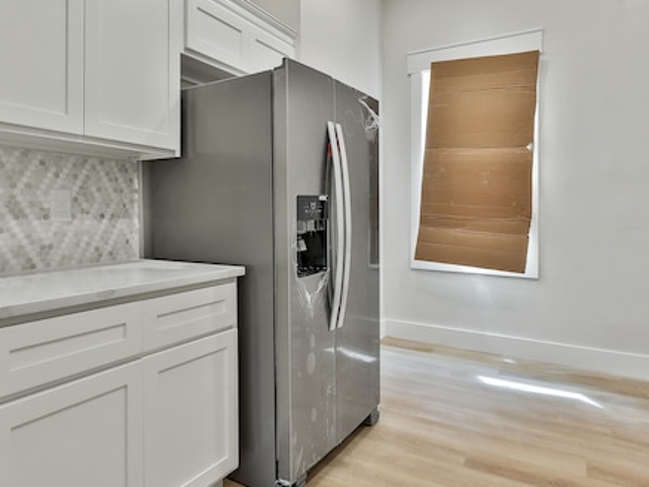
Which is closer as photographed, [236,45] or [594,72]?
[236,45]

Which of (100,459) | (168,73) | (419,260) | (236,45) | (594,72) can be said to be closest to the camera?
(100,459)

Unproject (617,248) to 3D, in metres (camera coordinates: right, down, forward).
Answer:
(2.04, 0.03, 3.28)

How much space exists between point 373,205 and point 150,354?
141cm

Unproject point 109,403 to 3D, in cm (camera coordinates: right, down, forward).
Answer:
(-64, 47, 136)

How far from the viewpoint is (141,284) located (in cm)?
144

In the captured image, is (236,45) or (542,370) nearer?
(236,45)

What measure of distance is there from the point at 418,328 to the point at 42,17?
3459mm

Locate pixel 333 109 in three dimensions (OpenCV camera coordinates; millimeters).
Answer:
(38, -623, 2053)

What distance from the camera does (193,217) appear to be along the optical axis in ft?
6.67

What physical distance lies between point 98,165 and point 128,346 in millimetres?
995

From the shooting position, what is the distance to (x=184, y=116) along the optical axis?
6.65 ft

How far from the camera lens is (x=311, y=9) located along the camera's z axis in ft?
9.63

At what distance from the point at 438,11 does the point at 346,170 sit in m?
2.45

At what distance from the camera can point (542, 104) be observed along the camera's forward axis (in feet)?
11.2

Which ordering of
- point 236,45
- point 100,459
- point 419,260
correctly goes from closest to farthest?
1. point 100,459
2. point 236,45
3. point 419,260

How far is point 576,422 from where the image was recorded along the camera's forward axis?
2.60m

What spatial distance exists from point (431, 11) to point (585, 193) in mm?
1929

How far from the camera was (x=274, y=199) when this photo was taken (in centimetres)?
181

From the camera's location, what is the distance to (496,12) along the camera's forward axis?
11.5 ft

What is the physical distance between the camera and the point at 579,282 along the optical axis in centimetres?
340

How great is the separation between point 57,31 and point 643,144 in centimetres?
350

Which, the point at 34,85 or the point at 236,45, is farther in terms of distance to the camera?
the point at 236,45
